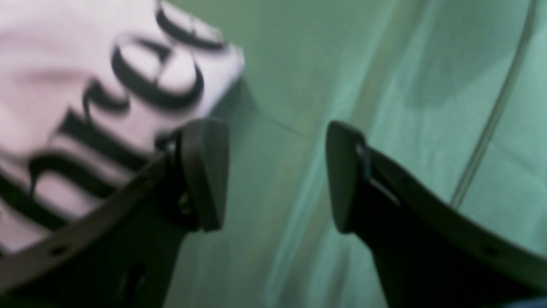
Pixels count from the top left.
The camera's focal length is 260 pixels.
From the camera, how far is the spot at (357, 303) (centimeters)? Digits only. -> 22.2
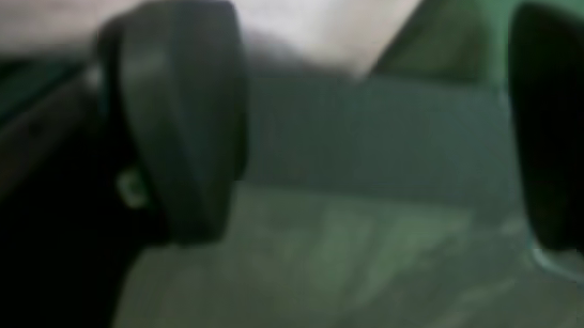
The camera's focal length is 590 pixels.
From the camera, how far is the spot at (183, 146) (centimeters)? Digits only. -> 8.8
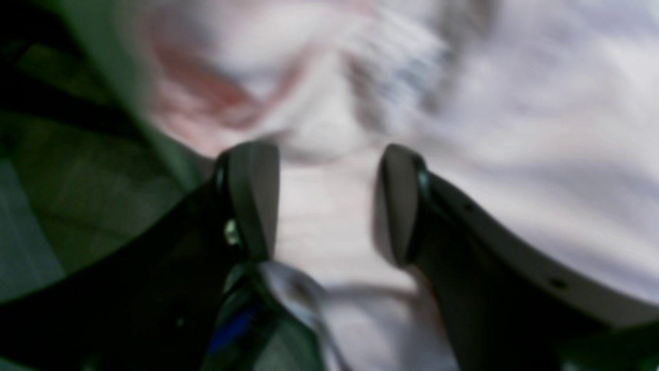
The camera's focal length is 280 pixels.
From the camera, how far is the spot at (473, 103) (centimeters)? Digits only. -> 12.1
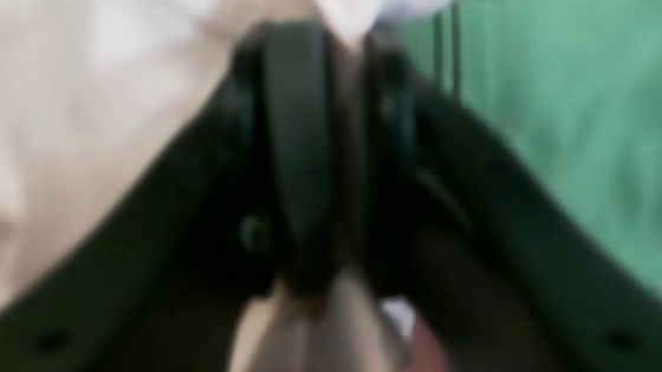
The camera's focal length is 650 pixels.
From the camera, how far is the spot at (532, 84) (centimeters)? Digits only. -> 22.3
